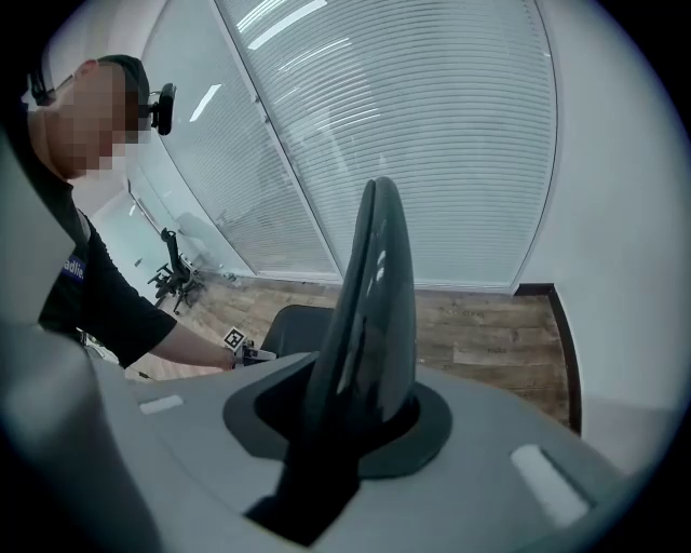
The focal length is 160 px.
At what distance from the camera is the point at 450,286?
932 millimetres

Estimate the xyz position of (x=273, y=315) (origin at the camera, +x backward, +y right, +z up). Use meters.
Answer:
(-1.261, -0.580, -0.353)

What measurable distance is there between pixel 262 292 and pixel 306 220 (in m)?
0.969

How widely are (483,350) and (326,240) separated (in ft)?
3.564

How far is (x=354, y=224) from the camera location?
845 millimetres

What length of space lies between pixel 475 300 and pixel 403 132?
0.979 meters

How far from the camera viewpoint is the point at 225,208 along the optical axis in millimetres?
1084

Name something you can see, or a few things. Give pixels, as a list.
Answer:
- backrest [300,328]

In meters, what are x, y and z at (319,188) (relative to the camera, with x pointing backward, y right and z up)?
(-0.748, -0.123, 0.419)

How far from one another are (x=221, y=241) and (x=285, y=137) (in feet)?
4.557

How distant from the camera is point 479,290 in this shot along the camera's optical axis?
2.777 feet

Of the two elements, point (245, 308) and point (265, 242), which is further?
point (245, 308)

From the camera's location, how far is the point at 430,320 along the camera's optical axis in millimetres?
873

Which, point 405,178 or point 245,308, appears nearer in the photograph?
point 405,178

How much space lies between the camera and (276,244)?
47.52 inches

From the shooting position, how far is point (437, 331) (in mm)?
818

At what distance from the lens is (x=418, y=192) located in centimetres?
60.9

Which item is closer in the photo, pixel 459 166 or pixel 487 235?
pixel 459 166
